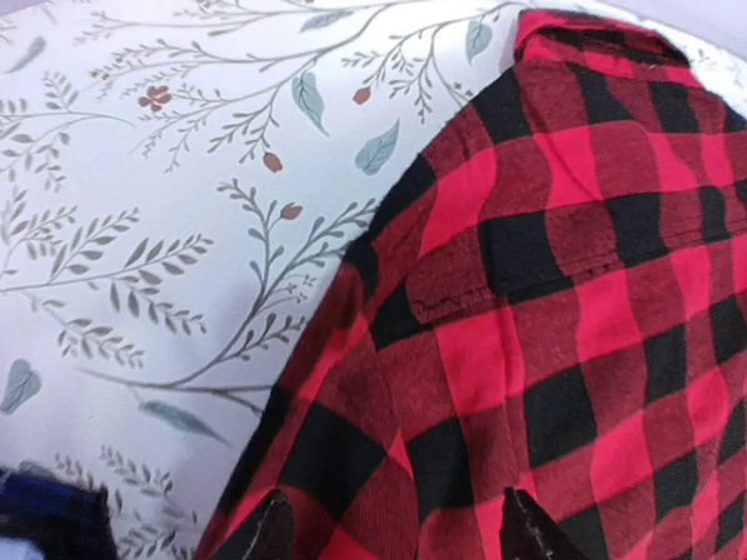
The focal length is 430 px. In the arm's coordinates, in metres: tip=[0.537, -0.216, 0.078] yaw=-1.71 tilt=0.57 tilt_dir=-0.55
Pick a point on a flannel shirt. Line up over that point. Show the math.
Flannel shirt: pixel (557, 319)
Going straight down, the gripper lands at: (356, 442)
Error right in the image ≈ 0.094 m
Error up in the image ≈ 0.048 m
Image right, in the arm's axes = (cos(yaw), sin(yaw)) = (cos(-1.71), sin(-1.71)) = (-0.139, -0.990)
Image up, in the arm's axes = (-sin(yaw), cos(yaw)) = (0.990, -0.139)
Move = error right · image right + error up · image up = 0.094 · (-0.139, -0.990) + 0.048 · (0.990, -0.139) = (0.034, -0.100) m
New position = tip + move = (0.537, -0.216) + (0.034, -0.100) = (0.571, -0.316) m
Distance to move = √(0.034² + (-0.100)²) = 0.106 m
Lined up already (within 0.02 m)? 0.106 ≥ 0.02, so no
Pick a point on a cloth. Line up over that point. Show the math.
Cloth: pixel (54, 506)
Going straight down, the gripper lands at: (356, 442)
Error right in the image ≈ -0.128 m
Error up in the image ≈ -0.031 m
Image right, in the arm's axes = (cos(yaw), sin(yaw)) = (cos(-1.71), sin(-1.71)) = (-0.139, -0.990)
Image up, in the arm's axes = (-sin(yaw), cos(yaw)) = (0.990, -0.139)
Move = error right · image right + error up · image up = -0.128 · (-0.139, -0.990) + (-0.031) · (0.990, -0.139) = (-0.013, 0.131) m
New position = tip + move = (0.537, -0.216) + (-0.013, 0.131) = (0.524, -0.085) m
Distance to move = √((-0.013)² + 0.131²) = 0.132 m
Lined up already (within 0.02 m)? 0.132 ≥ 0.02, so no
